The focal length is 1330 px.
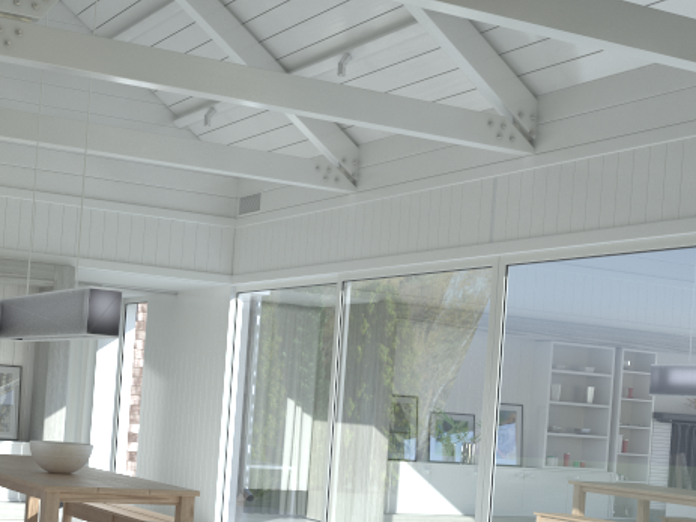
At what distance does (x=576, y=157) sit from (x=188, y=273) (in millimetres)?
5084

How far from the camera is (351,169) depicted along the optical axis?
439 inches

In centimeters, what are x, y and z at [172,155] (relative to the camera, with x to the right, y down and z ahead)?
(-137, -81, 1033)

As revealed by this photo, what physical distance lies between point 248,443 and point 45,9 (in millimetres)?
5980

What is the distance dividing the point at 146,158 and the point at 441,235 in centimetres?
232

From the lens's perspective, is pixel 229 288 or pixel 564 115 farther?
pixel 229 288

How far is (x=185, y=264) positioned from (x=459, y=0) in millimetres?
7175

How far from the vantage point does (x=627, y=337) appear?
8.21m

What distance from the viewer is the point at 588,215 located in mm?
8621

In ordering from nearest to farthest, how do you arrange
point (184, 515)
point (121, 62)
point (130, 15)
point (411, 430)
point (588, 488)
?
1. point (184, 515)
2. point (121, 62)
3. point (588, 488)
4. point (411, 430)
5. point (130, 15)

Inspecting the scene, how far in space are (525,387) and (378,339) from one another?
1.93 metres

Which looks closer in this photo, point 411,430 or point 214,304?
point 411,430

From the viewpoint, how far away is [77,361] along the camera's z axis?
44.4ft

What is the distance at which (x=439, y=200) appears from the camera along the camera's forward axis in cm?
1009

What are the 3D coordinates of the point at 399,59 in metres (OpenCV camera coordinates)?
(0.36, -1.45, 9.87)

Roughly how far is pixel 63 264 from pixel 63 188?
696mm

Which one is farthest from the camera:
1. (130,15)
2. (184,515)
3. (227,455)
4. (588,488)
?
(227,455)

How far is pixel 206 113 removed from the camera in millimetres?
12072

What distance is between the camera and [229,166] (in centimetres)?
1057

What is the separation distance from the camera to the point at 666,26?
6672 millimetres

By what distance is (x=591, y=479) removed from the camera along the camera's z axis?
8315mm

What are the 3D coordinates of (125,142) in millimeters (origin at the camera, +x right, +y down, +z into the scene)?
(-1698, -900, 10139)

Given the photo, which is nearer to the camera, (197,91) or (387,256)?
(197,91)
